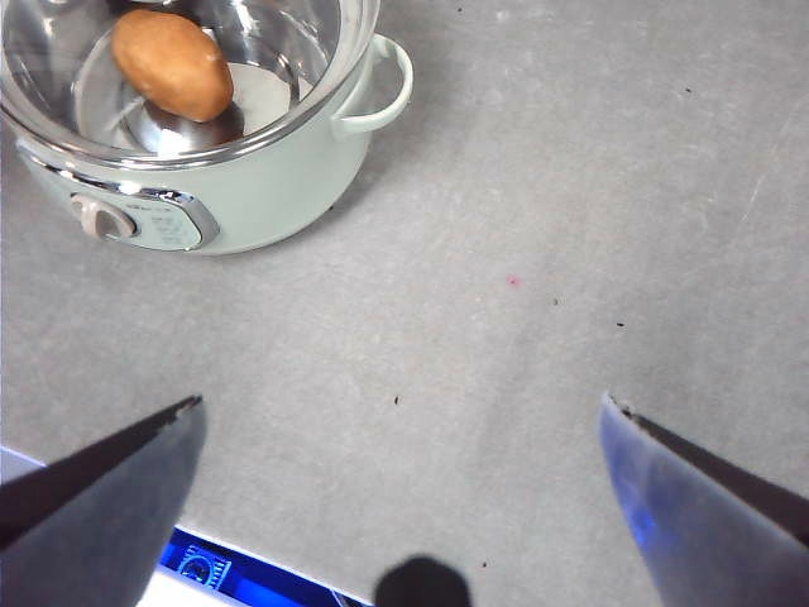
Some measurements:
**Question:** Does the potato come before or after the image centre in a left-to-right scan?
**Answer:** before

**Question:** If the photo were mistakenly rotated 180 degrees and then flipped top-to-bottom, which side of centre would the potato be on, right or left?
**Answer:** right

